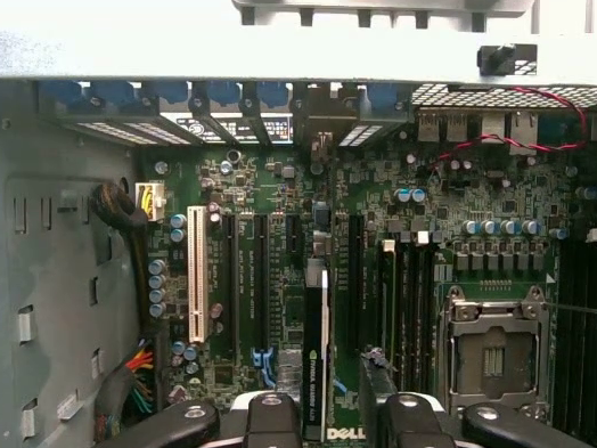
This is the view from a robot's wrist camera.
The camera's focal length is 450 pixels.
### Distance of the green motherboard at 403,244 from camera < 40 centimeters? (yes/no)
yes

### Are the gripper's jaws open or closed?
The gripper is open.

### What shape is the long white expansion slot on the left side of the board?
It is a long, narrow rectangle.

### How much farther away does pixel 367,194 sit than pixel 136,216? Roughly is fine.
roughly 5 centimeters

### distance camera pixel 90,99
Roughly is fine.
roughly 18 centimeters

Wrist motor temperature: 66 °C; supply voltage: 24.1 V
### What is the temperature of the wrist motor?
The wrist motor temperature is 66 °C.

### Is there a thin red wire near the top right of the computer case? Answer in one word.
Yes

### What's the z-distance of pixel 160,406 from the camera? Roughly is fine.
roughly 28 centimeters

